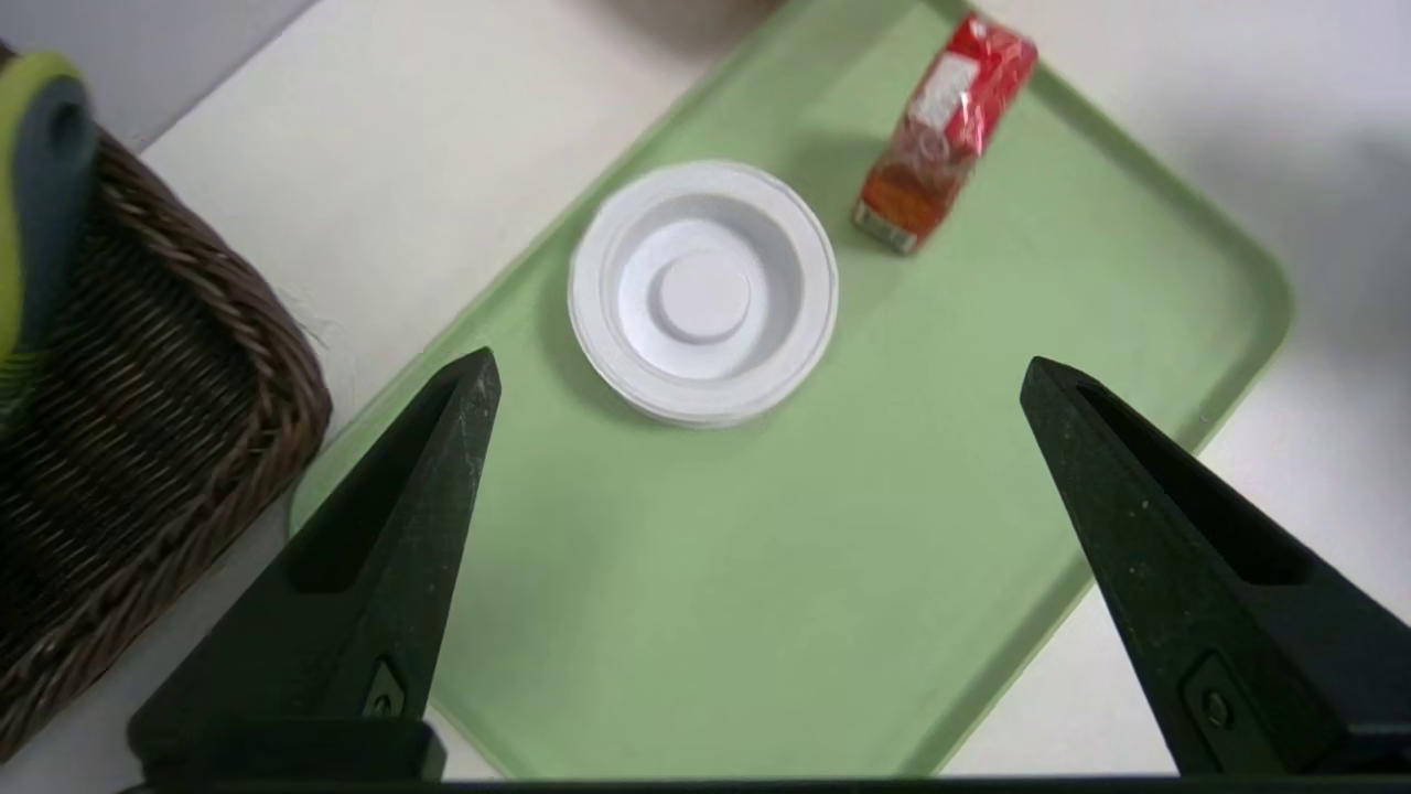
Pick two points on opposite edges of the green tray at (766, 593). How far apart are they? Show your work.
True span ≈ 27.5 cm
Edges: (573, 208), (1030, 655)
Span in pixels = sqrt((1030 - 573)^2 + (655 - 208)^2) = 639 px
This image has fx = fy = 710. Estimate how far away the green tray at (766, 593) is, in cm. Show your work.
Distance from the camera = focal length * true span / span in pixels = 710 * 27.5 / 639 = 30.6 cm
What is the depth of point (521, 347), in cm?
31.2
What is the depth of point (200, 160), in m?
0.328
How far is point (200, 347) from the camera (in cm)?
29.7
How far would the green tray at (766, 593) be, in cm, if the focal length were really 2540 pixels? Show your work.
Distance from the camera = focal length * true span / span in pixels = 2540 * 27.5 / 639 = 109.3 cm
